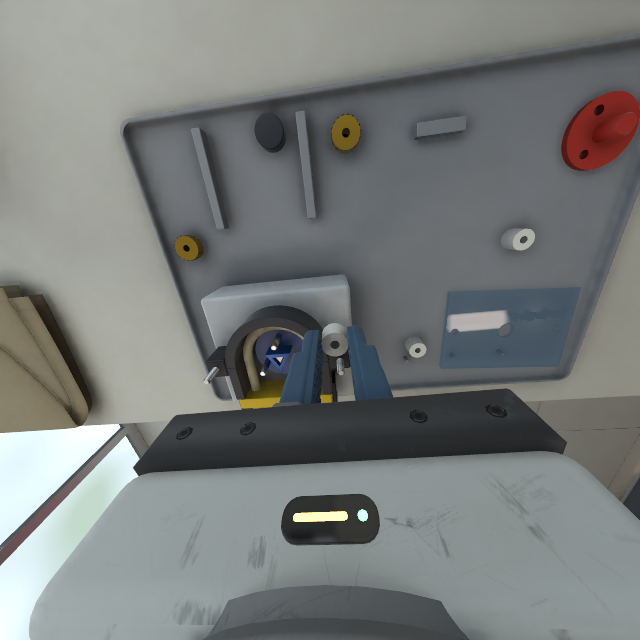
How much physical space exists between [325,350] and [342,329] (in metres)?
0.019

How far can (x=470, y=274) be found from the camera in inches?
9.53

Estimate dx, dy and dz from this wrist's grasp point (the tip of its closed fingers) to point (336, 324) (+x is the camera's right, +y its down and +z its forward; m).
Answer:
(0.002, -0.011, 0.006)

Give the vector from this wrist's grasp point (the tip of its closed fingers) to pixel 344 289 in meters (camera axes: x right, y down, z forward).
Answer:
(0.011, -0.042, 0.040)

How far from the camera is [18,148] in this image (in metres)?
0.217

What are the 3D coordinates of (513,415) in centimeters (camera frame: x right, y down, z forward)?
(5.2, 2.5, 6.1)

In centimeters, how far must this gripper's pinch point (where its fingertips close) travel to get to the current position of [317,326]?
4.6

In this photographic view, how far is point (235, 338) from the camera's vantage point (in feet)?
0.633

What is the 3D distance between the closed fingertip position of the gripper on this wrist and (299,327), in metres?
0.037

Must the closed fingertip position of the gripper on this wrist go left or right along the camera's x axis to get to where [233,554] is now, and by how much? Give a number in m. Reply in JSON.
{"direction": "left", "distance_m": 0.026}

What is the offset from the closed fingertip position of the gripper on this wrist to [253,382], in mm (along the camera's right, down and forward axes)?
(-76, 47, 63)

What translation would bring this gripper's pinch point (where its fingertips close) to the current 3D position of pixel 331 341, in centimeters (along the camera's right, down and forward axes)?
(-0.2, 0.1, -0.4)

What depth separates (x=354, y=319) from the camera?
0.877ft

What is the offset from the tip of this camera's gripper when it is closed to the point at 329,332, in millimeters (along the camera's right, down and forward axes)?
(-4, -6, -4)

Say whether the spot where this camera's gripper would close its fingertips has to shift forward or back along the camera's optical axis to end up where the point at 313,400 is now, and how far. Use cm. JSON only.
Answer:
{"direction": "back", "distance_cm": 6.2}

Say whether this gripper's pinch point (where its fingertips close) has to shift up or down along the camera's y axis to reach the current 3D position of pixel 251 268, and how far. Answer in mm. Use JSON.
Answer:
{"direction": "up", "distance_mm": 71}

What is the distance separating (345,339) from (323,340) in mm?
15

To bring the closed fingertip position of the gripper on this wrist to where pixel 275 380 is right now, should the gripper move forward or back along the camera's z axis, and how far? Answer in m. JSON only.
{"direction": "forward", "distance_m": 0.080}

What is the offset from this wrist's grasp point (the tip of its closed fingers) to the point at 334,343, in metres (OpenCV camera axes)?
(0.000, 0.003, 0.006)

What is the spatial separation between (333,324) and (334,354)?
0.022 metres
